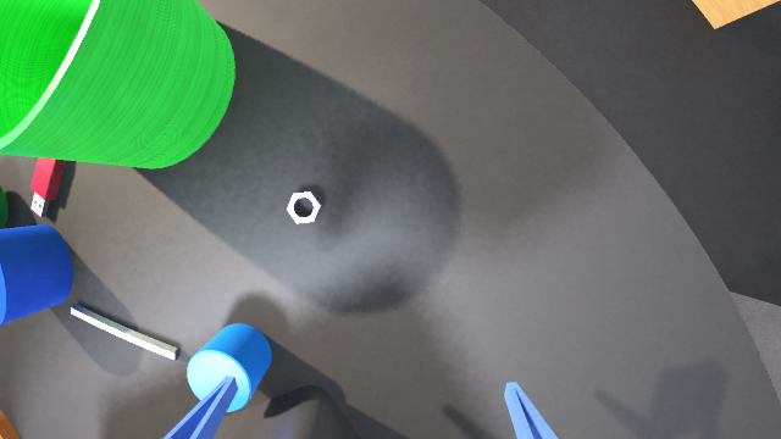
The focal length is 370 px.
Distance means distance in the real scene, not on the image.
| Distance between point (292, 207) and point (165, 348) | 10.0 cm |
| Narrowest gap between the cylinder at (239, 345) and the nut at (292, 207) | 5.5 cm |
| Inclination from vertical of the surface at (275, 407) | 0° |
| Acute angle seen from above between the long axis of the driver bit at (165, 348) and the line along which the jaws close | 14° |
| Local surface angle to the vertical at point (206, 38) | 0° |
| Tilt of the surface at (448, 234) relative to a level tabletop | 0° |
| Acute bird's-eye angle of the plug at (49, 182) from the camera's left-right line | 64° |
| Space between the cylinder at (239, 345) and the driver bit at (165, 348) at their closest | 2.2 cm |
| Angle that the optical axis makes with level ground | 86° |
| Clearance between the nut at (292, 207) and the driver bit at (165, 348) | 9.3 cm |
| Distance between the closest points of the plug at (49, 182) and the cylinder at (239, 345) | 12.8 cm |
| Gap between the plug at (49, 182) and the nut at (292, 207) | 14.1 cm |
